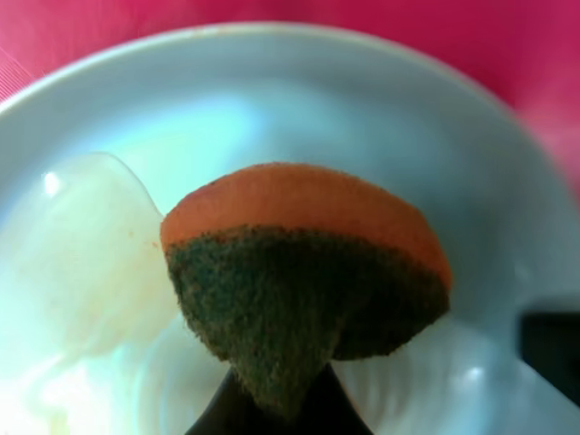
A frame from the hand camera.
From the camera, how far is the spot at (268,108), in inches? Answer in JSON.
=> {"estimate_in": 3.8}
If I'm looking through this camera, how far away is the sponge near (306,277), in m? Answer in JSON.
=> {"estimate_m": 0.079}
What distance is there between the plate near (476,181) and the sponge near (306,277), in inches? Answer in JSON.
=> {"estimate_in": 2.4}
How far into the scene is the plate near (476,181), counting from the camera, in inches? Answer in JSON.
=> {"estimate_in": 4.3}
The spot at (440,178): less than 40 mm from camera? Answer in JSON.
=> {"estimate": false}
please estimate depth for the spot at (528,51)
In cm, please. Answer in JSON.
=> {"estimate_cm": 11.4}
